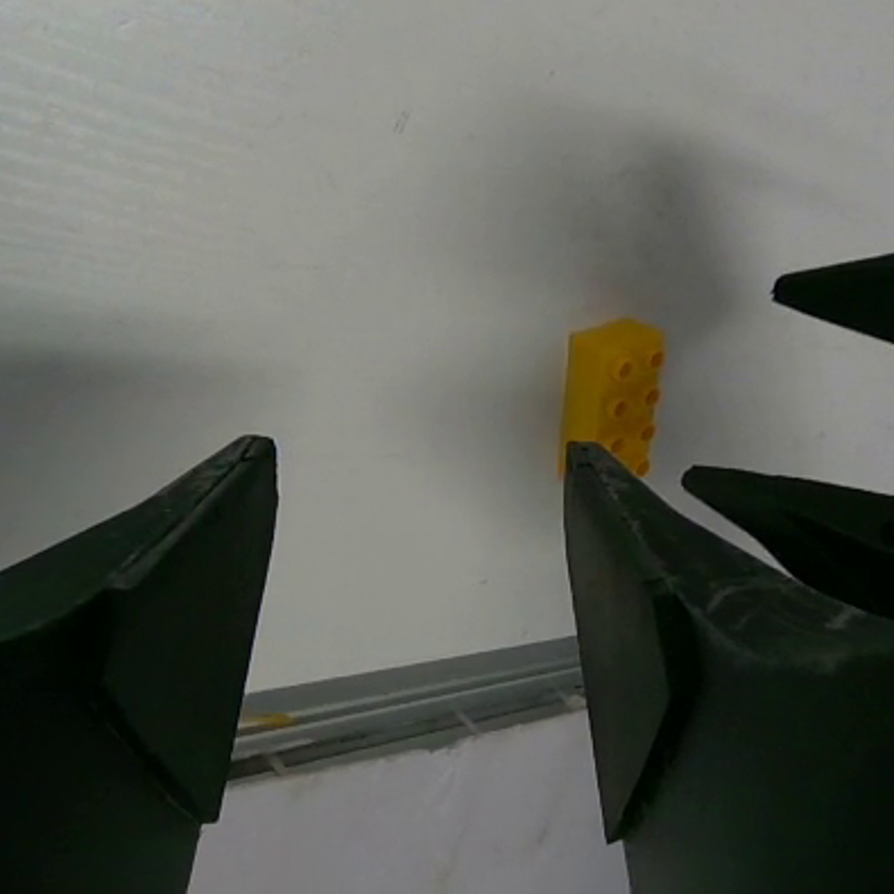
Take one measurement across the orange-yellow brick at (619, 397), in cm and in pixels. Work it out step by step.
True span ≈ 3.5 cm
Opposite edges: (567, 393), (657, 401)
Span in the image = sqrt((657 - 567)^2 + (401 - 393)^2) = 90 px
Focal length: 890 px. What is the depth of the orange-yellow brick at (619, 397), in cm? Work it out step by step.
Distance = focal length * true span / span in the image = 890 * 3.5 / 90 = 34.6 cm
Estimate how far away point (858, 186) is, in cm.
41.6
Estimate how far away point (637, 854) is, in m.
0.094
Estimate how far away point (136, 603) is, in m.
0.084
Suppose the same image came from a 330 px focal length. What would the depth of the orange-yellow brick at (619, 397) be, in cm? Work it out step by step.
Distance = focal length * true span / span in the image = 330 * 3.5 / 90 = 12.8 cm
